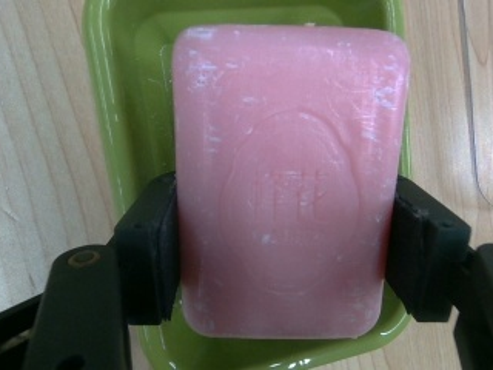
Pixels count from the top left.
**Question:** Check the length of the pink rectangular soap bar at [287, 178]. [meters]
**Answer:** I make the pink rectangular soap bar at [287, 178] about 0.067m.

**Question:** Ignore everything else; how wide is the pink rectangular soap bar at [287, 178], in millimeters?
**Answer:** Around 46mm across.

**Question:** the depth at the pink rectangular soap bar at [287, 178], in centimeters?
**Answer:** Somewhere near 6.8cm.

